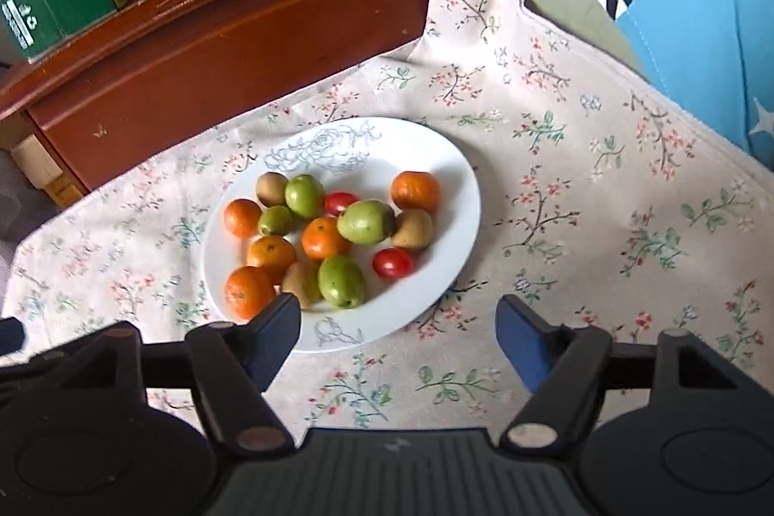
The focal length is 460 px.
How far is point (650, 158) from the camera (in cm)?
24.7
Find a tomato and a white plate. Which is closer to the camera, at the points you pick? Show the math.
Tomato: pixel (390, 263), depth ~ 27.8 cm
White plate: pixel (359, 156), depth ~ 37.0 cm
Compare the depths: 27.8 < 37.0
Answer: tomato
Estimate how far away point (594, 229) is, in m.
0.28
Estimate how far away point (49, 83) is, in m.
0.32
